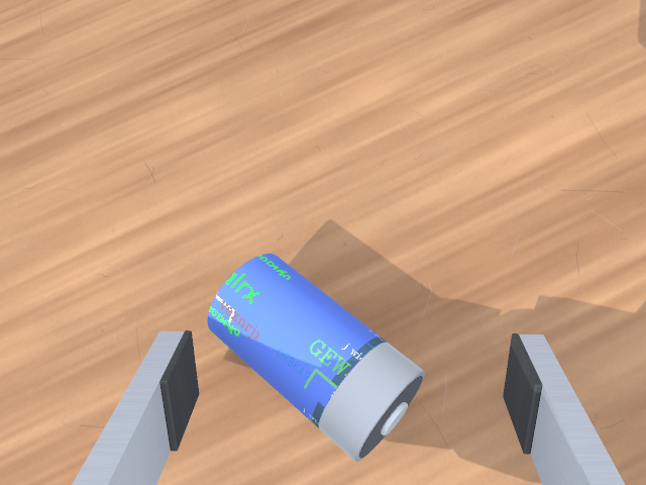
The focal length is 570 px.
What depth would a depth sensor at the camera report for the battery @ (315, 354)? Tell me briefly. -> It's about 13.0 cm away.
Verify: point (337, 344) has smaller depth from the camera than point (293, 216). (Y/N) -> Y
Which is closer: point (118, 70), point (562, 275)? Tell me briefly. -> That's point (562, 275).
what is distance between point (192, 212) and point (118, 70)
Tell me briefly. -> I'd say 7.1 cm.
point (192, 212) further than 40 cm from cam
(Y/N) -> N
Compute the depth of point (436, 221) in camera coordinates. Tell me briefly. -> About 16.7 cm from the camera.
What's the depth of point (543, 156) in this frame? Tell me briefly. -> The depth is 17.0 cm.
